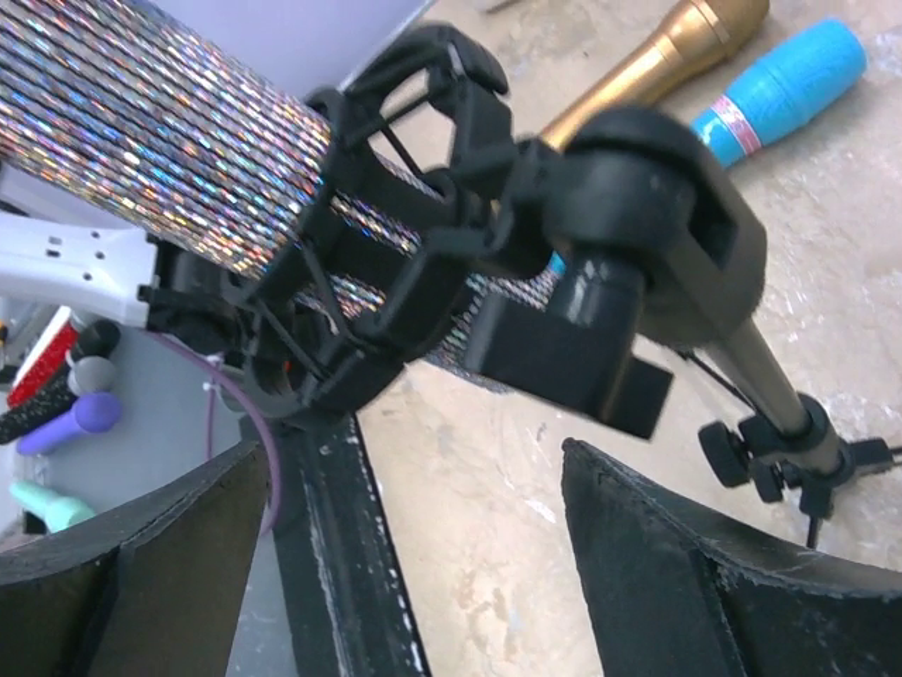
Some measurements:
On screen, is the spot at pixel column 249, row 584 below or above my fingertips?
The spot at pixel column 249, row 584 appears below the fingertips in the shot.

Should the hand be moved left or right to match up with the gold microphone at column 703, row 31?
Right, no doubt.

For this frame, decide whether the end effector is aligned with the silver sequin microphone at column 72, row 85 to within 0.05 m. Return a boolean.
False

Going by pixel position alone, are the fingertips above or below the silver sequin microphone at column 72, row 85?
The fingertips appear below the silver sequin microphone at column 72, row 85 in the picture.

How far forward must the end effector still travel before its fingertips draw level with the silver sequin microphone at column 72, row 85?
I'd say 0.012 m.

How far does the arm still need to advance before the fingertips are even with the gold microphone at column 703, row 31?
0.306 m along the approach axis.

